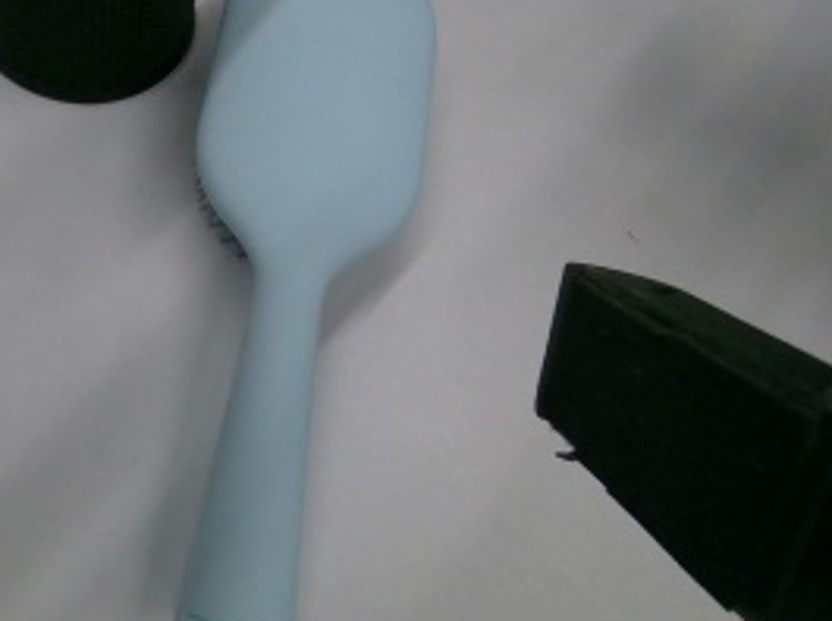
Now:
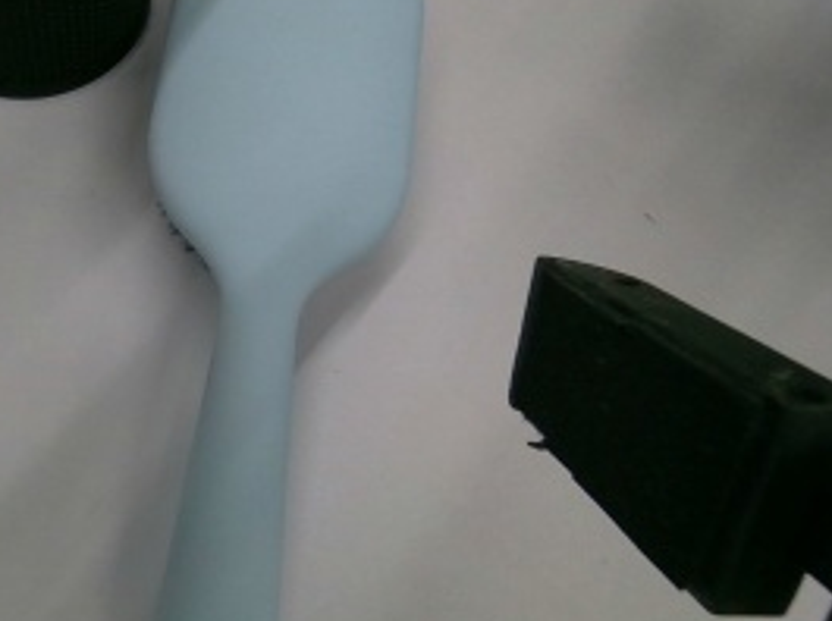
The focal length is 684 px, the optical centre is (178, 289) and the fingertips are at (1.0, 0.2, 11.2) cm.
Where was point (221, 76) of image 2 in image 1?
[264, 86]
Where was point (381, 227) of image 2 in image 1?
[397, 222]
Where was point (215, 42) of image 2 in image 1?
[259, 57]
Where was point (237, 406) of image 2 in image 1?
[268, 370]
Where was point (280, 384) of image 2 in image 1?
[306, 357]
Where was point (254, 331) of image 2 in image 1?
[285, 305]
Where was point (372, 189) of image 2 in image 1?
[390, 188]
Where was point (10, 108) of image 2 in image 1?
[69, 112]
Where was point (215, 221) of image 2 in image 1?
[253, 209]
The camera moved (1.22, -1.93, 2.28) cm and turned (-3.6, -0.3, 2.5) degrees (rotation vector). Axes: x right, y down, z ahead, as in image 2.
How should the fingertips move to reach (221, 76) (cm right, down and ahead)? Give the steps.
Same point in image 1: (264, 86)
Lens distortion: small
Without the rotation = (264, 86) rotated by (3.6, 0.3, -2.5) degrees = (259, 34)
Shift in y = 34 − 76 = -42 px
Pixels from centre = 34 − 289 = -255 px
Depth = (focal length × move down − pixels from centre × move ahead) ÷ shift = (684 × (-1.93) − (-255) × 2.28) ÷ (-42) = (-1320.12 − (-581.4)) ÷ (-42) = -738.72 ÷ (-42) = 17.6 cm
Right of the camera = (x − centre x) × depth ÷ focal length = (221 − 178) × 17.6 ÷ 684 = 1.1 cm
Down from the camera = (y − centre y) × depth ÷ focal length = (76 − 289) × 17.6 ÷ 684 = -5.5 cm
From the fingertips = (right, down, depth) − fingertips = (1.1, -5.5, 17.6) − (1.0, 0.2, 11.2) = (0.1, -5.7, 6.4) cm
Between the fingers? no
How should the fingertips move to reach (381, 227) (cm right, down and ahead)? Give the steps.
Same point in image 1: (397, 222)
Lens distortion: small
Without the rotation = (397, 222) rotated by (3.6, 0.3, -2.5) degrees = (399, 168)
Shift in y = 168 − 227 = -59 px
Pixels from centre = 168 − 289 = -121 px
Depth = (focal length × move down − pixels from centre × move ahead) ÷ shift = (684 × (-1.93) − (-121) × 2.28) ÷ (-59) = (-1320.12 − (-275.88)) ÷ (-59) = -1044.24 ÷ (-59) = 17.7 cm
Right of the camera = (x − centre x) × depth ÷ focal length = (381 − 178) × 17.7 ÷ 684 = 5.3 cm
Down from the camera = (y − centre y) × depth ÷ focal length = (227 − 289) × 17.7 ÷ 684 = -1.6 cm
From the fingertips = (right, down, depth) − fingertips = (5.3, -1.6, 17.7) − (1.0, 0.2, 11.2) = (4.3, -1.8, 6.5) cm
Between the fingers? no
